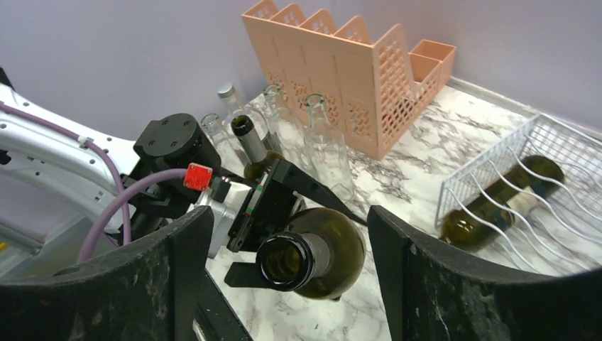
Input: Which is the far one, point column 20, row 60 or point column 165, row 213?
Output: point column 20, row 60
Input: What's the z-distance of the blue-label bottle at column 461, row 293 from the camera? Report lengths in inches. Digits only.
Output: Not in frame.
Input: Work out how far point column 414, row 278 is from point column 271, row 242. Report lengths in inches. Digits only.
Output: 3.3
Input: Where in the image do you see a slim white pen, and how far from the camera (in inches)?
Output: Not in this picture.
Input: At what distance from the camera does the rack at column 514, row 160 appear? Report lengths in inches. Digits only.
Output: 20.3
